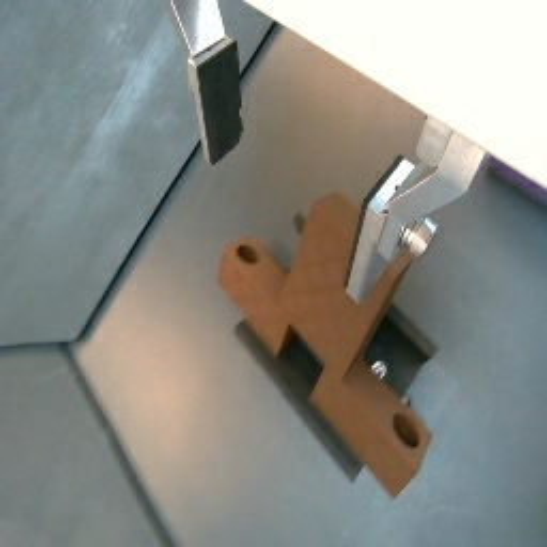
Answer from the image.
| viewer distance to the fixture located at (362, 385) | 0.23 m. |
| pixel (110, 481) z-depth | 0.30 m. |
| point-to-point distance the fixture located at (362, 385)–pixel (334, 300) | 0.05 m. |
